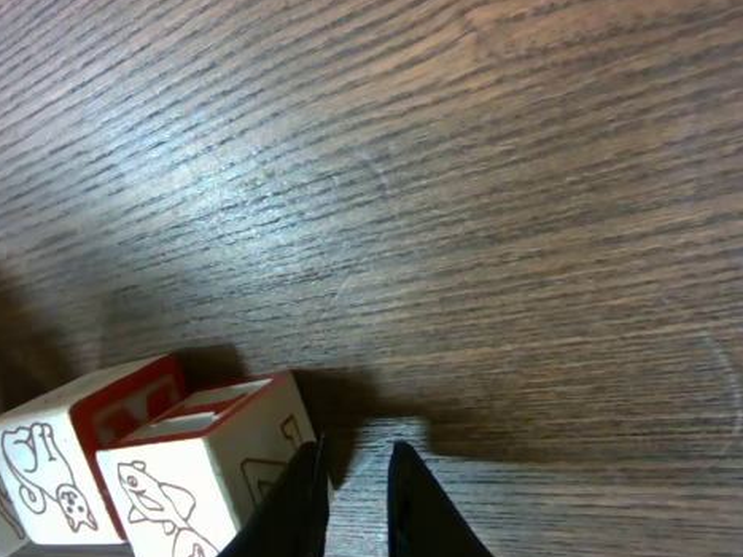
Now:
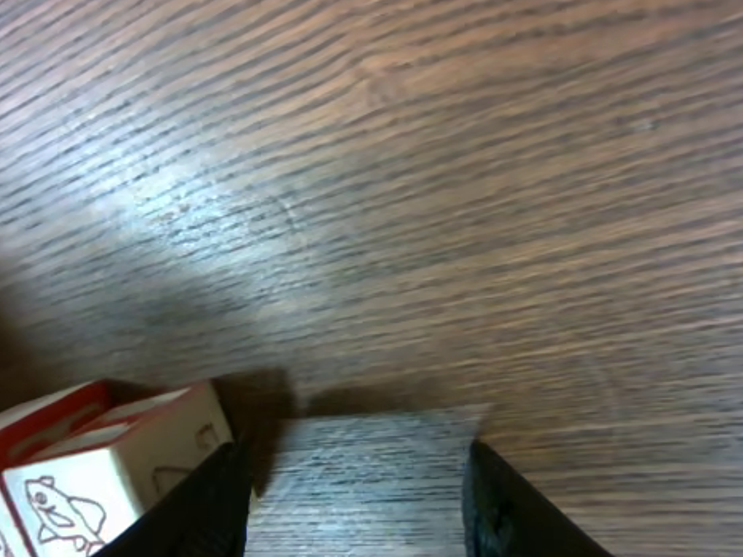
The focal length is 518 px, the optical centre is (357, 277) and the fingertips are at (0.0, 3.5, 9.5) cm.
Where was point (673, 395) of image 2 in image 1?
out of view
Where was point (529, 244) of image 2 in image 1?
[650, 213]
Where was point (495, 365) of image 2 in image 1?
[602, 344]
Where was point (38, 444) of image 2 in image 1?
[122, 416]
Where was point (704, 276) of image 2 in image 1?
out of view
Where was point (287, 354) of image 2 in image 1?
[371, 326]
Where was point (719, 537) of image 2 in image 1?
out of view
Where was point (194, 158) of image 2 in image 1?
[282, 121]
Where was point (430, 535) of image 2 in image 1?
[518, 520]
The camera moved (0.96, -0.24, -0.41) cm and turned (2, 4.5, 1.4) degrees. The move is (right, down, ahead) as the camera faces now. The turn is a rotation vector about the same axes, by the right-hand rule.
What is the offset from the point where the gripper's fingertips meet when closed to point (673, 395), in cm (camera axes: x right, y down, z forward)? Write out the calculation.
In image 1: out of view, so can't triangulate
Depth by eye ≈ 8.5 cm
Right of the camera = (x - centre x) · depth / focal length = (673 - 357) · 8.5 / 518 = 5.2 cm
Down from the camera = (y - centre y) · depth / focal length = (395 - 277) · 8.5 / 518 = 1.9 cm
From the fingertips = (right, down, depth) - fingertips = (5.2, 1.9, 8.5) - (0.0, 3.5, 9.5) = (5.2, -1.6, -1.0) cm
Between the fingers? no
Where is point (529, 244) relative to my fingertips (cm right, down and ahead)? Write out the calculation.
In image 1: (650, 213)
Lens distortion: small
With the camera's turn undone = (650, 213) rotated by (-2, -4.5, -1.4) degrees = (596, 227)
Parallax in x = 596 - 529 = 67 px
Pixels from centre = 596 - 357 = 239 px
Depth = (focal length · move right - pixels from centre · move ahead) / parallax = (518 · 0.96 - 239 · (-0.41)) / 67 = (497.28 - (-97.99)) / 67 = 595.27 / 67 = 8.9 cm
Right of the camera = (x - centre x) · depth / focal length = (529 - 357) · 8.9 / 518 = 3.0 cm
Down from the camera = (y - centre y) · depth / focal length = (244 - 277) · 8.9 / 518 = -0.6 cm
From the fingertips = (right, down, depth) - fingertips = (3.0, -0.6, 8.9) - (0.0, 3.5, 9.5) = (3.0, -4.1, -0.6) cm
Between the fingers? no
